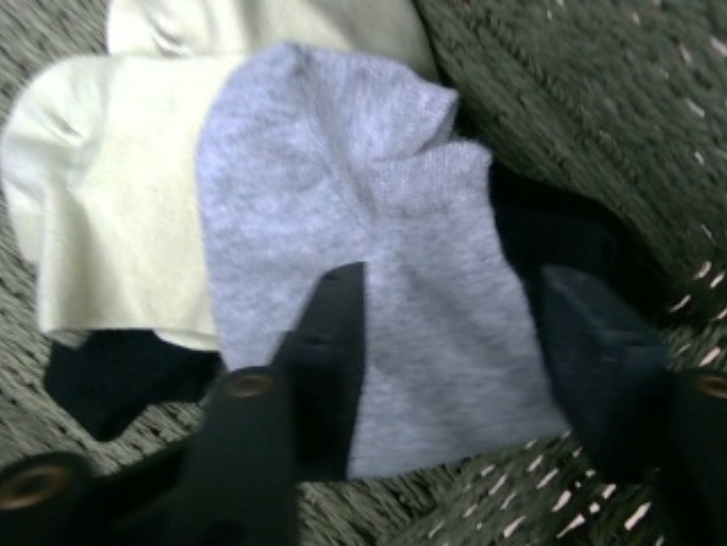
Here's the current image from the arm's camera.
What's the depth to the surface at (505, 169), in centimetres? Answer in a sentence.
In camera coordinates, the surface at (505, 169) has a depth of 16.1 centimetres.
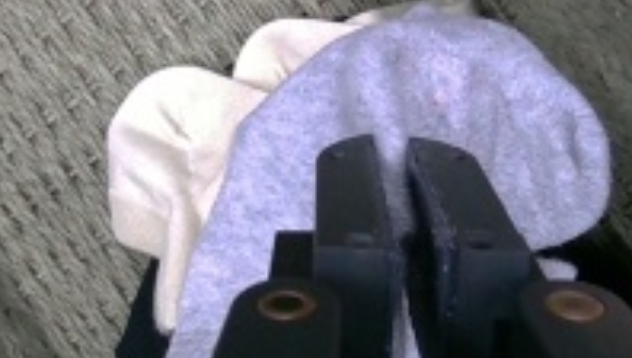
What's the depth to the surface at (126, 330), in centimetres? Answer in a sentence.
In camera coordinates, the surface at (126, 330) has a depth of 24.5 centimetres.
